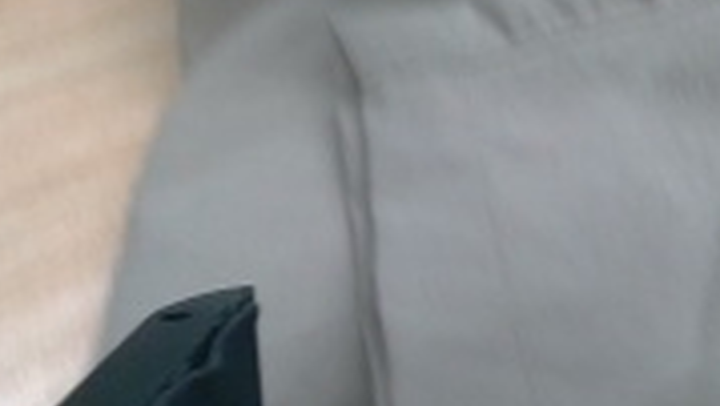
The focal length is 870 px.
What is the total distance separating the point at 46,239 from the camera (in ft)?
0.577

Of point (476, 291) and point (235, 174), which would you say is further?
point (235, 174)

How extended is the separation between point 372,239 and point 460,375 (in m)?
0.035

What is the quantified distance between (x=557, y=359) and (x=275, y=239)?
0.193 ft

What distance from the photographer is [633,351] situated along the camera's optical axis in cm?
15.2

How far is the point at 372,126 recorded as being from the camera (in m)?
0.186

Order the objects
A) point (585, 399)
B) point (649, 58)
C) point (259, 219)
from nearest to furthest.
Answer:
point (585, 399)
point (259, 219)
point (649, 58)

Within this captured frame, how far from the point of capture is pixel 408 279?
162mm

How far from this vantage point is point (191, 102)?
196mm

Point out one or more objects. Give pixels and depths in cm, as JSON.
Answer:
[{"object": "fabric", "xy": [581, 275], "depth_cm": 16.2}]

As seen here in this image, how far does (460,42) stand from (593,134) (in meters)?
0.038

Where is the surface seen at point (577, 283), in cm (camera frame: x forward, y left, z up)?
(16.1, -4.1, -1.5)

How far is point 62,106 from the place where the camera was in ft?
0.646

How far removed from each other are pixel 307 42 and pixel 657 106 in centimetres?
8.0

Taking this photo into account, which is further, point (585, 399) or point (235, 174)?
point (235, 174)

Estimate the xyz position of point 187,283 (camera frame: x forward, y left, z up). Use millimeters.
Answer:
(166, 32, -15)

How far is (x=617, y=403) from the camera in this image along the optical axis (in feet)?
0.467

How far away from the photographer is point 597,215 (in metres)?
0.171
